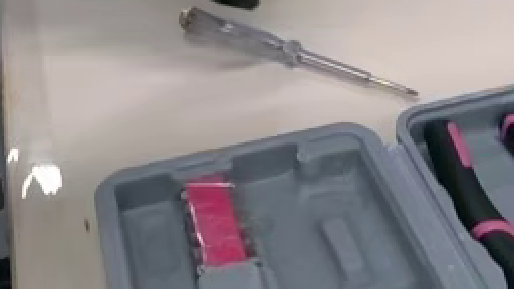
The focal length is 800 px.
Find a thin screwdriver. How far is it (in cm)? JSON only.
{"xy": [201, 25], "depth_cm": 41.2}
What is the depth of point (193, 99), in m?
0.382
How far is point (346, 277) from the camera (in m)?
0.288
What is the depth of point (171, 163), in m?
0.325
